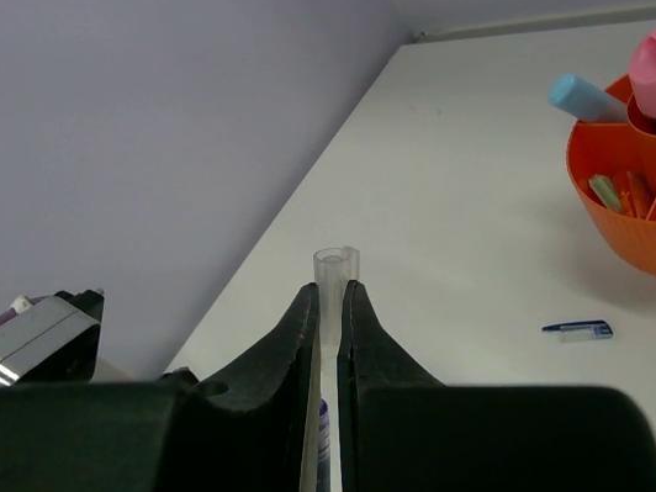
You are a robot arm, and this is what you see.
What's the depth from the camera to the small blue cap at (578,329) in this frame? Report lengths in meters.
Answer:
~0.357 m
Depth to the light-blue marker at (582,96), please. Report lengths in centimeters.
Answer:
~31.8 cm
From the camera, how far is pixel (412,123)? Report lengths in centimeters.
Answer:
~64.9 cm
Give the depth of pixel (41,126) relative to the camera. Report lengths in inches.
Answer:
~22.2 in
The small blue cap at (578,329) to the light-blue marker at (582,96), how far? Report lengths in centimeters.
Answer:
~17.0 cm
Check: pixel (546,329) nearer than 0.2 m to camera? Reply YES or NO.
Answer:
NO
